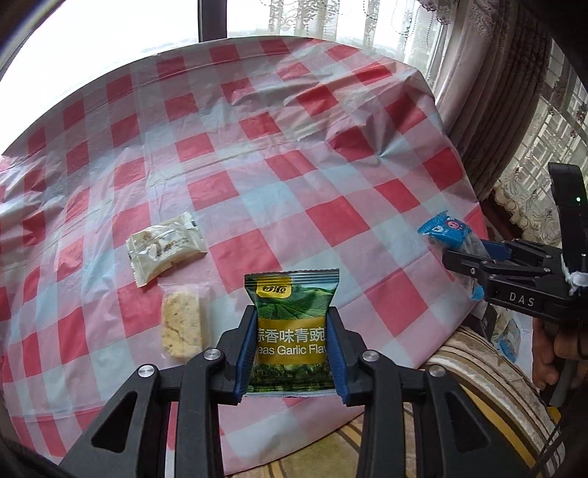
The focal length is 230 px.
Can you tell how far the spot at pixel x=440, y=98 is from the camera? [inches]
That's 27.7 in.
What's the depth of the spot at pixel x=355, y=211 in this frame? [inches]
It's 10.2 in away.
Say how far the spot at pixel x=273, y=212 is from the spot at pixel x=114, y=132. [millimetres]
The distance is about 350 mm.
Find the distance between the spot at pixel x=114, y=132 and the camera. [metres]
I'd say 0.274 m.
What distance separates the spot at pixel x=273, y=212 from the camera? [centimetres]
Estimated at 25.0 cm.
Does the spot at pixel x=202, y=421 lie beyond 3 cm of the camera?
yes
